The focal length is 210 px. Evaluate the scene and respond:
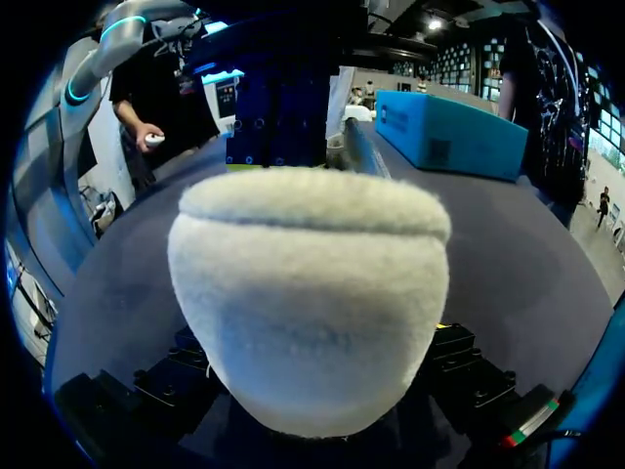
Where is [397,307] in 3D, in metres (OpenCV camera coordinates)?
(0.016, 0.015, 0.042)

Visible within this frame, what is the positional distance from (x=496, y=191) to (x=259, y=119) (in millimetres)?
415

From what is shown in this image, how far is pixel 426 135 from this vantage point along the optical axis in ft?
0.961

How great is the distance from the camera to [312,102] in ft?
0.247

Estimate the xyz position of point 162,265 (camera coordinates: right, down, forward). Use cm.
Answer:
(-18.3, 2.8, 17.6)

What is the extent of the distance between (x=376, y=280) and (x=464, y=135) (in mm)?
395

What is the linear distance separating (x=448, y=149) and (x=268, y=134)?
354mm

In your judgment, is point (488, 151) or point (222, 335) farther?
point (488, 151)

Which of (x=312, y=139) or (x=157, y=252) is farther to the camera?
(x=157, y=252)

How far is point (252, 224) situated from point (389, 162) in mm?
374

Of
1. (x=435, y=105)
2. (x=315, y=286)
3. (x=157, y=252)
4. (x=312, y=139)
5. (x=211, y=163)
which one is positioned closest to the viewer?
(x=315, y=286)

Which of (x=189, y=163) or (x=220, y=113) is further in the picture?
(x=220, y=113)

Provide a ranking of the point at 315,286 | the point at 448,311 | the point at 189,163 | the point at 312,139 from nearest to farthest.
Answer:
1. the point at 315,286
2. the point at 312,139
3. the point at 448,311
4. the point at 189,163

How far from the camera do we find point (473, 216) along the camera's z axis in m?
0.223

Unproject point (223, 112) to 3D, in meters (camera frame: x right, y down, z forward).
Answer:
(-2.335, -2.882, 3.575)

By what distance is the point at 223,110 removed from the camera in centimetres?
354.6

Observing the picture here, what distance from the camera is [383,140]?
500mm

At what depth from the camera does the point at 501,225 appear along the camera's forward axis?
20.8 centimetres

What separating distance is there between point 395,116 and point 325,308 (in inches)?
19.69

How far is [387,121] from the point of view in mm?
466

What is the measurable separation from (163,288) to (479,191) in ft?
1.538

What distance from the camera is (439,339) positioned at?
2.44 inches

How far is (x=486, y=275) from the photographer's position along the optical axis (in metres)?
0.151
